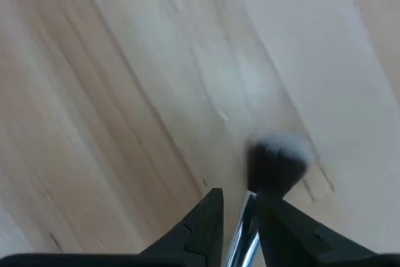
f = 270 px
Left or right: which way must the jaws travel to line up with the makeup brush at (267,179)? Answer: Right.
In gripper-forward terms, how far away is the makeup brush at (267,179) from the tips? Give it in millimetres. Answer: About 11 millimeters.
